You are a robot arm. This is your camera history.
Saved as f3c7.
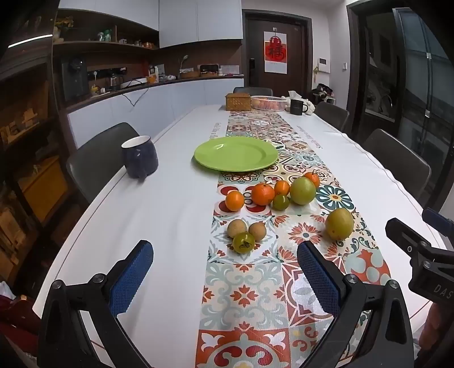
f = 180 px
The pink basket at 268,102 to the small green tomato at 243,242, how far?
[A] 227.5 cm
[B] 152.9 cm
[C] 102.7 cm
[C] 102.7 cm
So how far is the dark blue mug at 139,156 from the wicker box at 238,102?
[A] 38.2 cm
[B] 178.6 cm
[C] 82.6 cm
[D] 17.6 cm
[C] 82.6 cm
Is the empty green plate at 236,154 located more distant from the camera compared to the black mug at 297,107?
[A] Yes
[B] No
[B] No
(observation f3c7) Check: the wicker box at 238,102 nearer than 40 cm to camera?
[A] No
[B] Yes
[A] No
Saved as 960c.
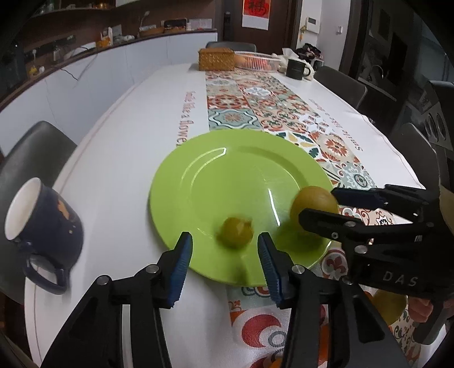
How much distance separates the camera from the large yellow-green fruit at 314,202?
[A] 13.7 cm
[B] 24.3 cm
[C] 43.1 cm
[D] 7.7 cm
[A] 13.7 cm
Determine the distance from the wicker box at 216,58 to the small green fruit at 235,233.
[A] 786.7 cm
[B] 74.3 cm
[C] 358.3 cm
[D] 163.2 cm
[B] 74.3 cm
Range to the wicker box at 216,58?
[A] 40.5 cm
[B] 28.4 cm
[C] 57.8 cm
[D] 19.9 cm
[C] 57.8 cm
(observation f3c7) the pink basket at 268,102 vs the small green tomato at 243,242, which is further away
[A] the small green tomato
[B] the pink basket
[B] the pink basket
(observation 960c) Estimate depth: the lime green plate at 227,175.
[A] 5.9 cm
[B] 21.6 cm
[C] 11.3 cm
[B] 21.6 cm
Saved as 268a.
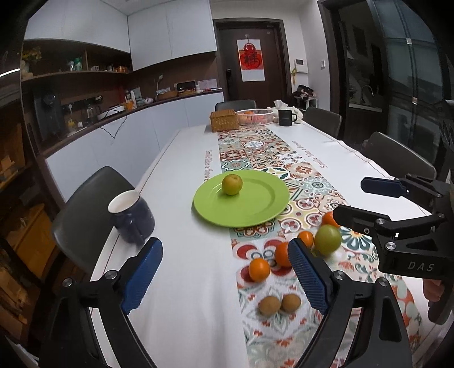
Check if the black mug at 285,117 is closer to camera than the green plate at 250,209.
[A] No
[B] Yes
[A] No
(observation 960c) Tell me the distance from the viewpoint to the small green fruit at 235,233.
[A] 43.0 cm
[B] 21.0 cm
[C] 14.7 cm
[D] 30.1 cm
[C] 14.7 cm
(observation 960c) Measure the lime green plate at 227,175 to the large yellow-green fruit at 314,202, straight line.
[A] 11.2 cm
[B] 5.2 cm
[A] 11.2 cm
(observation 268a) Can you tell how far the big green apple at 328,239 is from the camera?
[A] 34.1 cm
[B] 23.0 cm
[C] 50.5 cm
[B] 23.0 cm
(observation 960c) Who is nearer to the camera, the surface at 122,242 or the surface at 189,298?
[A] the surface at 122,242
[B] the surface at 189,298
[B] the surface at 189,298
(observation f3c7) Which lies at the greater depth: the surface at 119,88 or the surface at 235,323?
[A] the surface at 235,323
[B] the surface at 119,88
[B] the surface at 119,88
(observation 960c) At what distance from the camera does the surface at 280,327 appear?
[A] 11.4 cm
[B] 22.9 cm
[A] 11.4 cm
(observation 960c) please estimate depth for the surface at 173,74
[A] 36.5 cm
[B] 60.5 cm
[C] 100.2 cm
[B] 60.5 cm
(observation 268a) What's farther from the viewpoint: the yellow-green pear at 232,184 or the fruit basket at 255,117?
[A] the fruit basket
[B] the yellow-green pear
[A] the fruit basket
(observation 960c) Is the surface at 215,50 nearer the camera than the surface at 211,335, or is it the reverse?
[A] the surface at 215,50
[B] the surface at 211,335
[B] the surface at 211,335
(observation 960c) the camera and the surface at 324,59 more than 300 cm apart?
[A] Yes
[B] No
[B] No
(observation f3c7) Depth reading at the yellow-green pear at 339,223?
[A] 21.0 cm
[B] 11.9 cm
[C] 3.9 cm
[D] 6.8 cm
[A] 21.0 cm
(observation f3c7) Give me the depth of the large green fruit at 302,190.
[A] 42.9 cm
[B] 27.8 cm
[B] 27.8 cm
